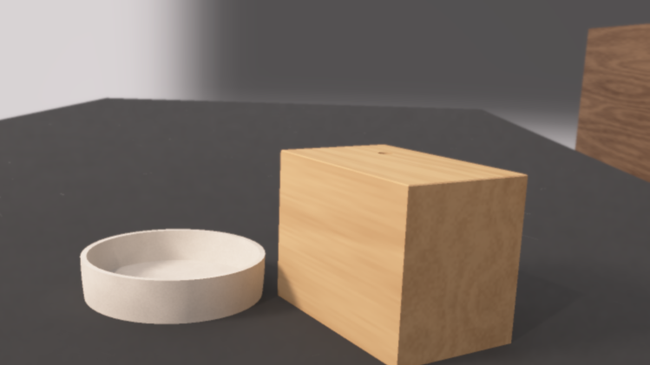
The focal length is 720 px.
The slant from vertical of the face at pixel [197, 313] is 5°.
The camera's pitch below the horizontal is 10°.
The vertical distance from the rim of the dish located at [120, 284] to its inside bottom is 0.7 inches.
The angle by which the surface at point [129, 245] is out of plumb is 2°.
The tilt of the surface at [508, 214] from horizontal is 90°.
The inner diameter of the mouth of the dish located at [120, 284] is 3.4 inches.
